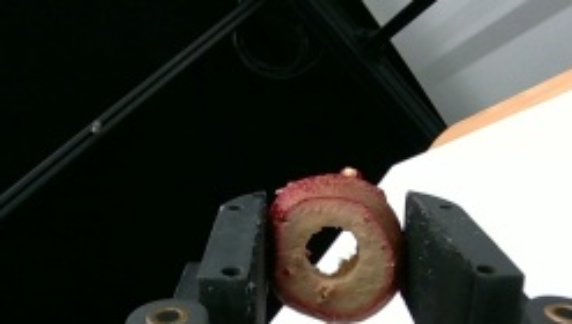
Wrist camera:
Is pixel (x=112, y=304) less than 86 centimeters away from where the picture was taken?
no
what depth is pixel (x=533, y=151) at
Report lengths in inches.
~14.1 inches
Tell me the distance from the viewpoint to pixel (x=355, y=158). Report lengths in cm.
~152.4 centimeters
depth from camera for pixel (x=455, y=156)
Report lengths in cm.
~47.6 centimeters
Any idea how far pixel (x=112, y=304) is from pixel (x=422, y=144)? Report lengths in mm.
~966 millimeters
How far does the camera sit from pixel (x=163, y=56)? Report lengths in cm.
~133.3 centimeters
